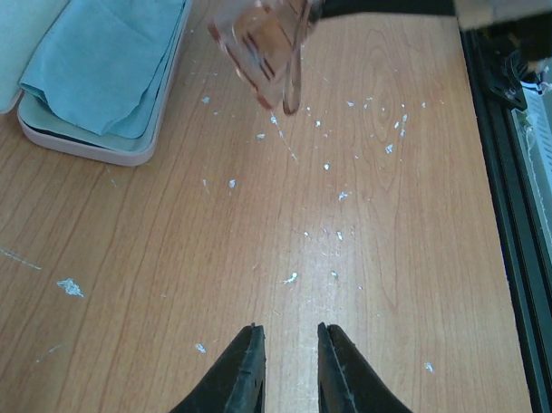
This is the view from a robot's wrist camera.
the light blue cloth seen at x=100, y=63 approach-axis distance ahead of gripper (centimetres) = 16.5
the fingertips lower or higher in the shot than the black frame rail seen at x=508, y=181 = lower
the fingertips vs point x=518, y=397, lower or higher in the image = higher
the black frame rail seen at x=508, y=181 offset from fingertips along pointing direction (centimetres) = 28.4
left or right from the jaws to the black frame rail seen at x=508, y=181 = right
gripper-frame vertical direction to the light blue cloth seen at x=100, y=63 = up
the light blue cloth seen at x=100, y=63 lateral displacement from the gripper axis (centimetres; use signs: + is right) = -11.9
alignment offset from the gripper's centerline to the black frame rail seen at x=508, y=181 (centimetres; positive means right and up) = (23.0, -4.8)
